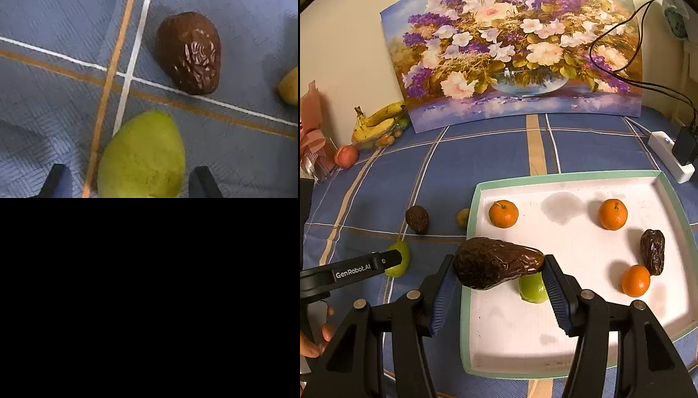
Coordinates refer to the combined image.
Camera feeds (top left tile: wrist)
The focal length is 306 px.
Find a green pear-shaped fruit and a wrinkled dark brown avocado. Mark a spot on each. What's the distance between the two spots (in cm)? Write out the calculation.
Green pear-shaped fruit: at (141, 173), depth ≈ 11.9 cm
Wrinkled dark brown avocado: at (189, 51), depth ≈ 14.8 cm
Offset in the image plane ≈ 5.8 cm
Depth offset = 14.8 - 11.9 = 2.9 cm
Straight-line distance = sqrt(offset in the image plane^2 + depth offset^2) = sqrt(5.8^2 + 2.9^2) = 6.5 cm
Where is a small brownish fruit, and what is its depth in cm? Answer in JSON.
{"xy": [297, 84], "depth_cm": 16.6}
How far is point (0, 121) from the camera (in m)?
0.143
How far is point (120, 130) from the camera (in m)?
0.133
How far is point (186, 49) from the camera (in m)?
0.147
